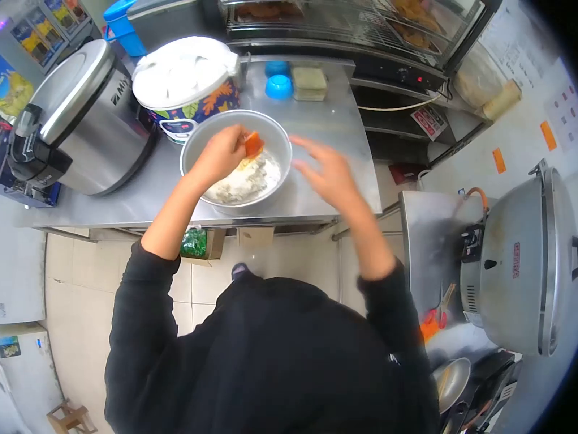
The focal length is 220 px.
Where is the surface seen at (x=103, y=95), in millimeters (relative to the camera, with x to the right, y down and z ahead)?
(-380, -267, 294)

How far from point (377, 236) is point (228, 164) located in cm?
25.0

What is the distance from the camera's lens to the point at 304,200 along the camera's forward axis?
562mm

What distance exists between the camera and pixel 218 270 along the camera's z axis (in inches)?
51.61

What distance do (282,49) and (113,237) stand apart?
60.49 inches

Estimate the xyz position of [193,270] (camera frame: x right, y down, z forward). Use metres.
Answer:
(-0.590, 0.333, 1.263)

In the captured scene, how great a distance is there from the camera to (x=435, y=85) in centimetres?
66.4

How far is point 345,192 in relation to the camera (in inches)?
12.13

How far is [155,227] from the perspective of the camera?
10.91 inches

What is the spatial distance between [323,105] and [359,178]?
0.27m

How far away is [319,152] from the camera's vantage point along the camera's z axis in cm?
30.8

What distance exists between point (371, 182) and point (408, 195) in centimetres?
17.2

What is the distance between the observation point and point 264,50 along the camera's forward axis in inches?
21.94

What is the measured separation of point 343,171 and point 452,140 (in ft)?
5.11

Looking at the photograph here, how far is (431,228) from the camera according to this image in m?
0.65

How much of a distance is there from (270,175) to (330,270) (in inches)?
30.74

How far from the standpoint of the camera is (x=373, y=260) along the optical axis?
316 mm

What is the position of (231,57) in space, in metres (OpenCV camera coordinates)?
(-0.117, -0.363, 0.395)
